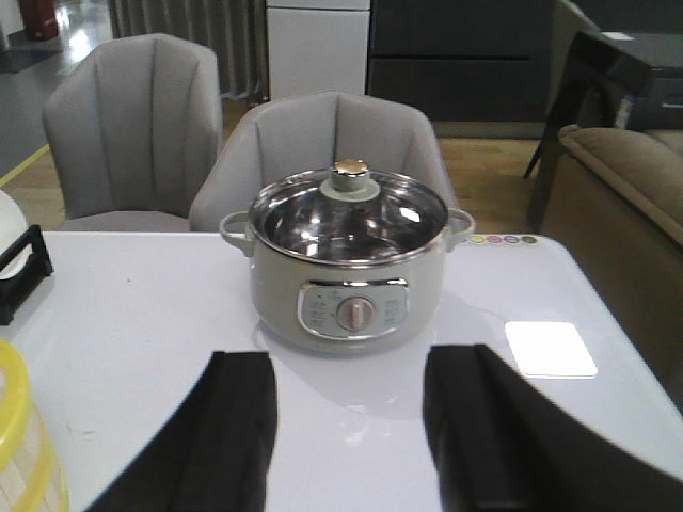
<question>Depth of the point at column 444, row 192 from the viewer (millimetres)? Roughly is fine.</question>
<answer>887 millimeters</answer>
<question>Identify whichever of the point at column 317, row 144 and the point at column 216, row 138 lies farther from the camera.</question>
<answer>the point at column 216, row 138</answer>
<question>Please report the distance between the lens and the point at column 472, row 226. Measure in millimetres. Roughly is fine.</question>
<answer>632 millimeters</answer>
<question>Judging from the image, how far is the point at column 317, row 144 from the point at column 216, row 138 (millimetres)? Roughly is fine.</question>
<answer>417 millimeters</answer>
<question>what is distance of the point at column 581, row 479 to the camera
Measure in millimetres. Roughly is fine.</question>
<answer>69 millimeters</answer>
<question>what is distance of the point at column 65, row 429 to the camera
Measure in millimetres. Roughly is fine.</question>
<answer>526 millimeters</answer>
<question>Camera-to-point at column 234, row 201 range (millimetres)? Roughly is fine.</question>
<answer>924 millimeters</answer>
